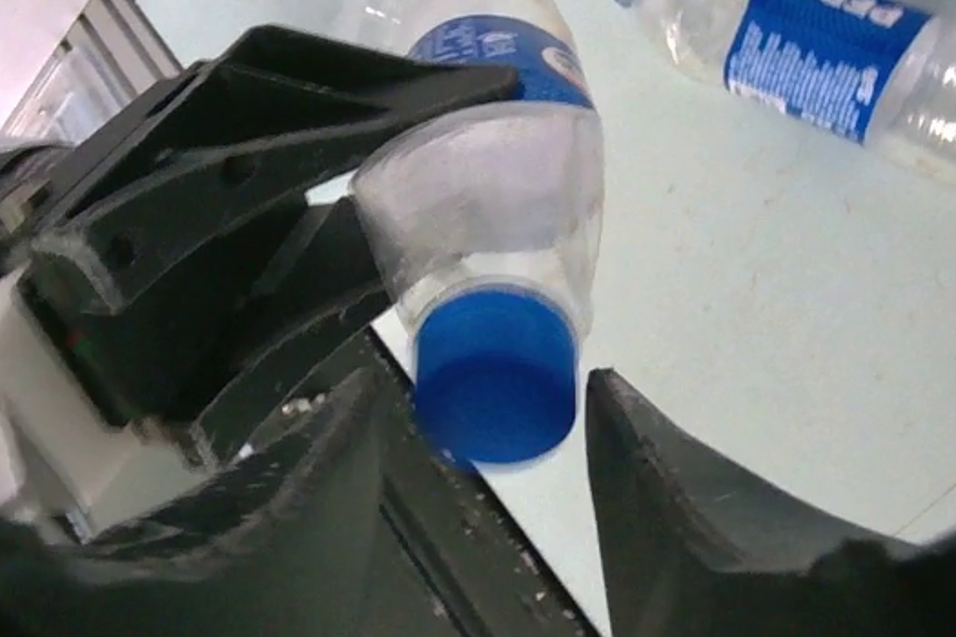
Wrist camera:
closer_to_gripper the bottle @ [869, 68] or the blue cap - The blue cap
